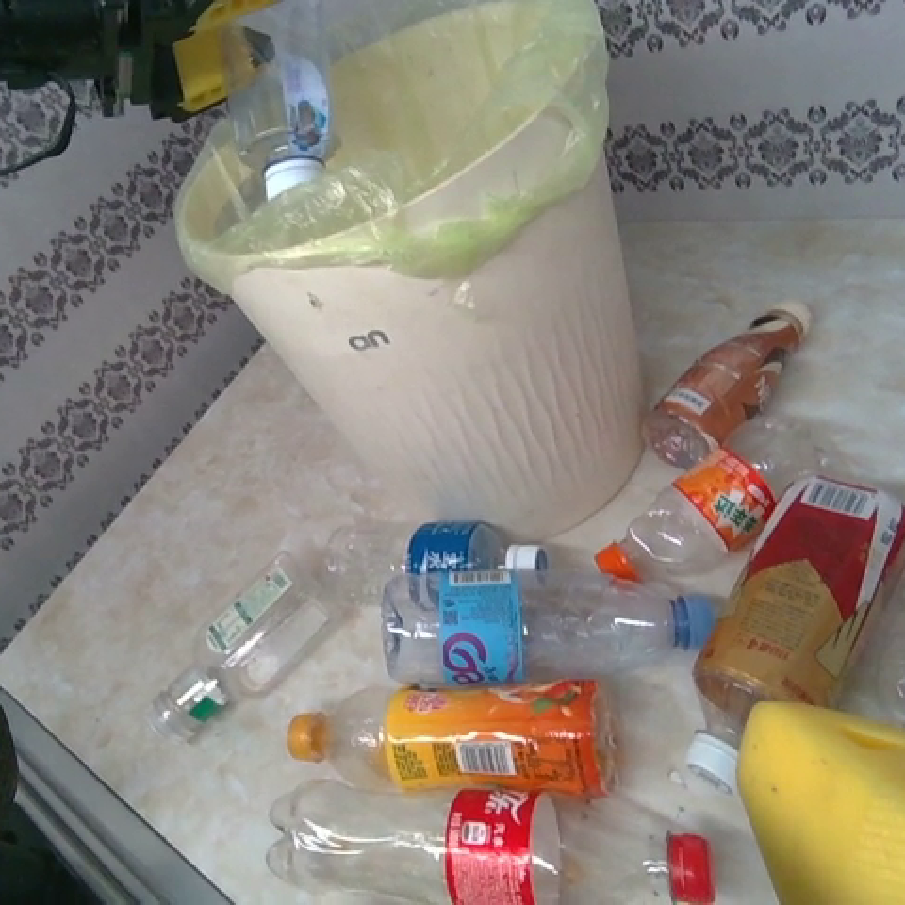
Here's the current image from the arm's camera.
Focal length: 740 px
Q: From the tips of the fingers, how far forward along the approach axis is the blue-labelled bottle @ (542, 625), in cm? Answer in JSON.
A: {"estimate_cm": 29}
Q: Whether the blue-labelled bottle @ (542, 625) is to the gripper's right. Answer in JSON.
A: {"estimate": true}
